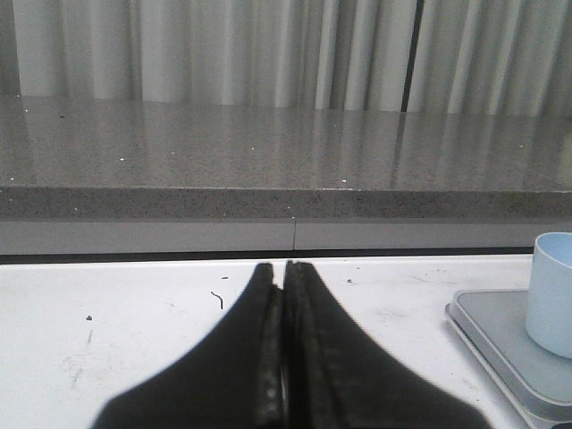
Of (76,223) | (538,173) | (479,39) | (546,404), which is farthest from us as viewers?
(479,39)

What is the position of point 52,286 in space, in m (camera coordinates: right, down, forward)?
(-0.252, 0.099, 0.475)

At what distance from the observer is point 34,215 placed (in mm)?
505

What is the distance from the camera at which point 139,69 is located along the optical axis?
1106 mm

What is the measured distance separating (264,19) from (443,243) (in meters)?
0.782

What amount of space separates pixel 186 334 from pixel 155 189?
178 mm

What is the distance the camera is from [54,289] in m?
0.470

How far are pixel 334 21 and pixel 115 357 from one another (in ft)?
3.215

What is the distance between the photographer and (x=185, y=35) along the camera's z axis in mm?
1096

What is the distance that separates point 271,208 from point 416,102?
84.5 cm

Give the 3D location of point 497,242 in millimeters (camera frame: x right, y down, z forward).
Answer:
(290, 66, 608)

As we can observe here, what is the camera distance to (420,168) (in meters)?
0.644

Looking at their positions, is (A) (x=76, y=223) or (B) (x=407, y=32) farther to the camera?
(B) (x=407, y=32)

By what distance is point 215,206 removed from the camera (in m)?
0.526

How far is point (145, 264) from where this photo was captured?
52.7 centimetres

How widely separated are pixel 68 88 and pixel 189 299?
847mm

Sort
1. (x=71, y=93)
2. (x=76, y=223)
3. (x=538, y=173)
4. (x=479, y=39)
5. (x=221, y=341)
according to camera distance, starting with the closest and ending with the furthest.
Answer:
(x=221, y=341) < (x=76, y=223) < (x=538, y=173) < (x=71, y=93) < (x=479, y=39)

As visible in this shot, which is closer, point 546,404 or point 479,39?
point 546,404

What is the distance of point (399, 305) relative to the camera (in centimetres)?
47.7

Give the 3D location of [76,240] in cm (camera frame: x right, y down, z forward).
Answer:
(-25.0, 5.5, 52.5)

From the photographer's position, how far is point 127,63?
1094mm

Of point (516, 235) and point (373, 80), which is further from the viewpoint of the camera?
point (373, 80)

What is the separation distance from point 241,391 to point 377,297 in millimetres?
453
